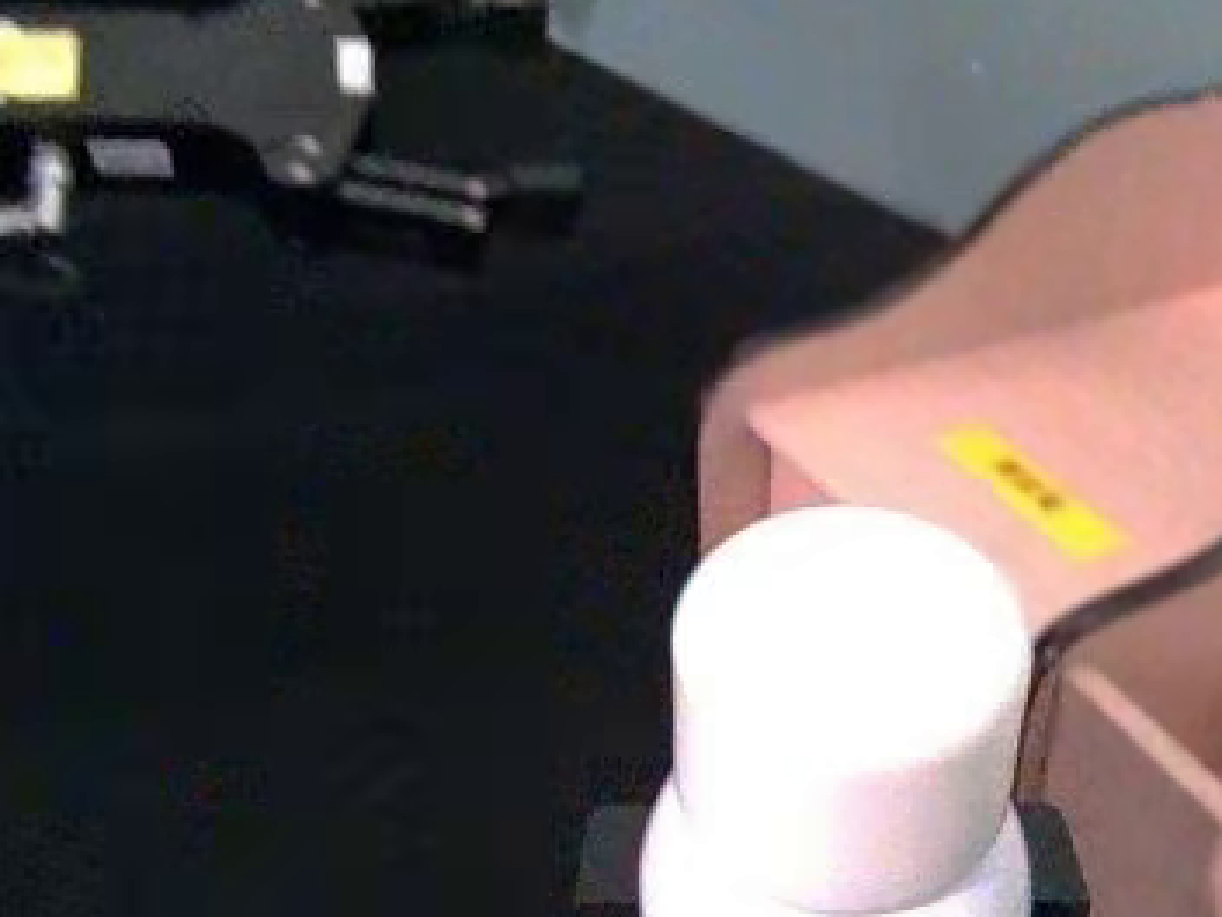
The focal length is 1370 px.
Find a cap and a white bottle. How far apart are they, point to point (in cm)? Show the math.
Cap: pixel (852, 651), depth ≈ 12.3 cm
White bottle: pixel (834, 884), depth ≈ 12.3 cm
Gap in the image plane ≈ 2.1 cm
Depth gap = 12.3 − 12.3 = 0.0 cm
Straight-line distance = √(gap in the image plane² + depth gap²) = √(2.1² + 0.0²) = 2.1 cm
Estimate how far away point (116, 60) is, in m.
0.34
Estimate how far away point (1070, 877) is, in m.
0.15
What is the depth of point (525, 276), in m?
0.56
